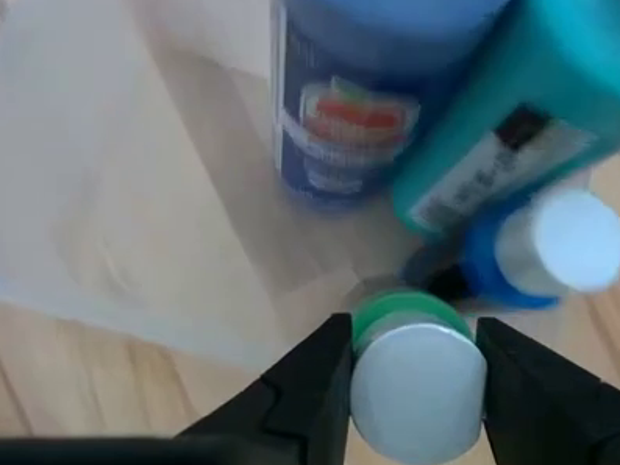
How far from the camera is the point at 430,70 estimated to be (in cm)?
10.2

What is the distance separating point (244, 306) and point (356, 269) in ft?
0.160

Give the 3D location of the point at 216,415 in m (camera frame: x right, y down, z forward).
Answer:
(-0.012, 0.024, 0.066)

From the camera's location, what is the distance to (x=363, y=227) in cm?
21.9

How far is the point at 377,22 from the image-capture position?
0.293 ft

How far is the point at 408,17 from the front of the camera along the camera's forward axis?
8.9 centimetres

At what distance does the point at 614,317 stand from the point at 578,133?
0.153 m

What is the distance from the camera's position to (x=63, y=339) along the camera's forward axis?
204 millimetres

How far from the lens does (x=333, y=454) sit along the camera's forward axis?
80 millimetres

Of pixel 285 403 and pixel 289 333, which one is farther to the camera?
pixel 289 333

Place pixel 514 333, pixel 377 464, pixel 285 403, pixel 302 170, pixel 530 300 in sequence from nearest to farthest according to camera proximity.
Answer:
pixel 285 403
pixel 514 333
pixel 530 300
pixel 302 170
pixel 377 464

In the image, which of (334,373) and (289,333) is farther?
(289,333)

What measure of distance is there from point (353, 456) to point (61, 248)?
0.142 meters

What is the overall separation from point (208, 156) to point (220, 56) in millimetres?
47

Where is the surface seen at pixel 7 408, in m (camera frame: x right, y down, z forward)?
(-0.111, 0.065, 0.198)

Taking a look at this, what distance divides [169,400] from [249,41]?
156 millimetres

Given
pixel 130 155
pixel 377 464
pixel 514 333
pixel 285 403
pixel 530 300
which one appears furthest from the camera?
pixel 130 155

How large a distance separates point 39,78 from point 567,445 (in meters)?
0.236

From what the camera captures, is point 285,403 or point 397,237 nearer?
point 285,403

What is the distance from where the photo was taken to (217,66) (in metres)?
0.231

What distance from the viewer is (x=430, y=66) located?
3.93 inches

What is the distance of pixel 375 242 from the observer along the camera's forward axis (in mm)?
218

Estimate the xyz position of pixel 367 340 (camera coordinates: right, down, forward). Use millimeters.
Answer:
(11, 20, 94)
